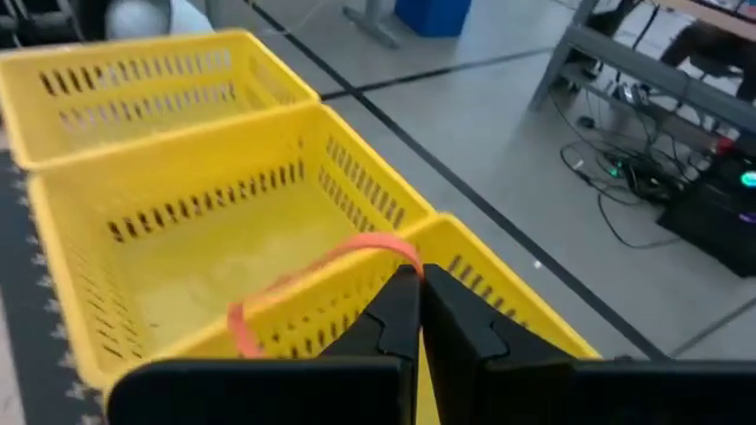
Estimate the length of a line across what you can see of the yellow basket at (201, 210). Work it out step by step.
True size ≈ 15.3 cm
Opposite edges: (56, 286), (353, 131)
Apparent size = √((353 - 56)² + (286 - 131)²) = 335 px
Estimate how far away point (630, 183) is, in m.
2.126
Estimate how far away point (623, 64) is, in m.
2.166
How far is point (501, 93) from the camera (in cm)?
262.9
